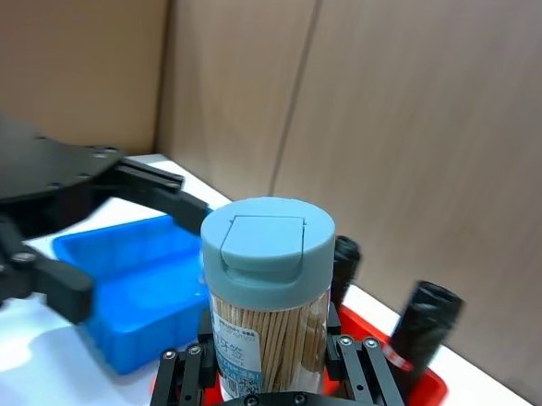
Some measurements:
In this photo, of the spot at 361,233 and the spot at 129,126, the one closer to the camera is the spot at 361,233.
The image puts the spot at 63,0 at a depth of 65cm.
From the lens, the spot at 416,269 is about 54cm away.
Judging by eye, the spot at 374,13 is 51cm from the camera.
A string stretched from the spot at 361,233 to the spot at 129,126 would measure 60cm.
